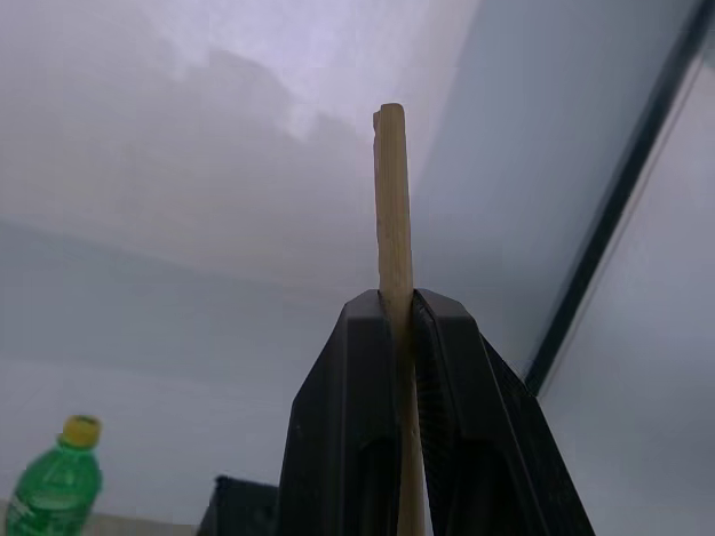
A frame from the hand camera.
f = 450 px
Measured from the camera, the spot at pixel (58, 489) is 37.7 cm away.
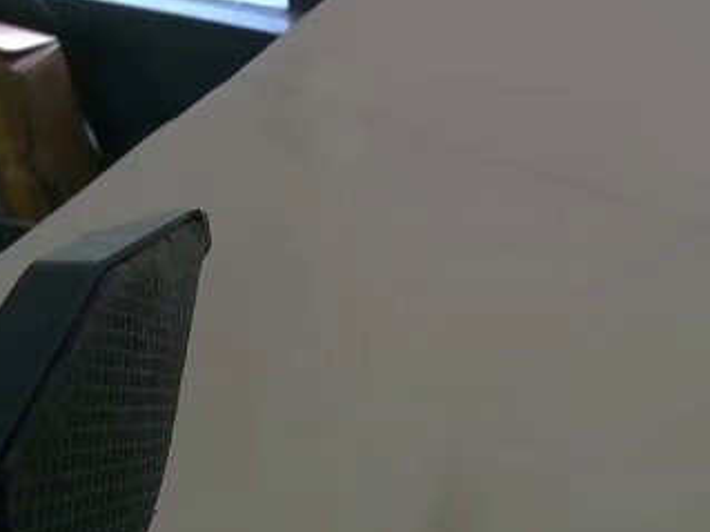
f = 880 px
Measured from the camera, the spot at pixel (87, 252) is 8.5 cm away.
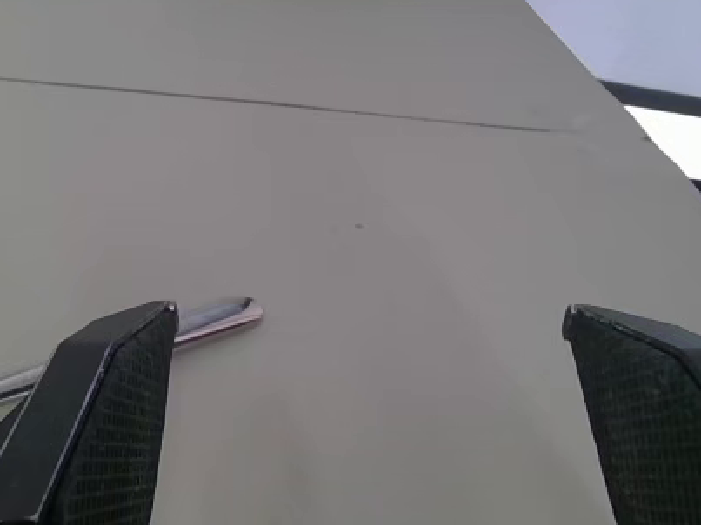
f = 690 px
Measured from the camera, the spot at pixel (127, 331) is 7.9 cm away.
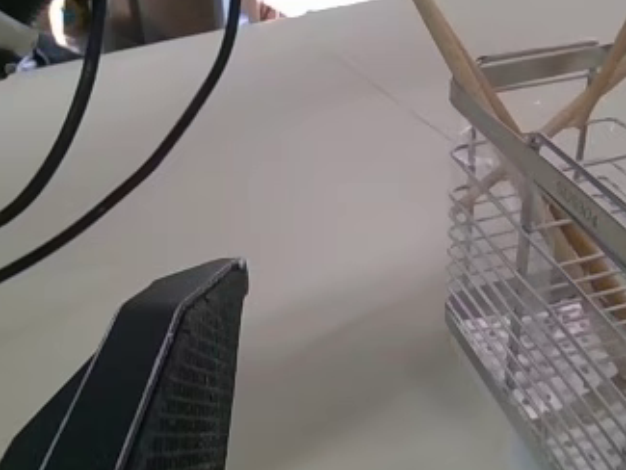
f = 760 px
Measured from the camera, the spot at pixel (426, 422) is 33.6 cm away.
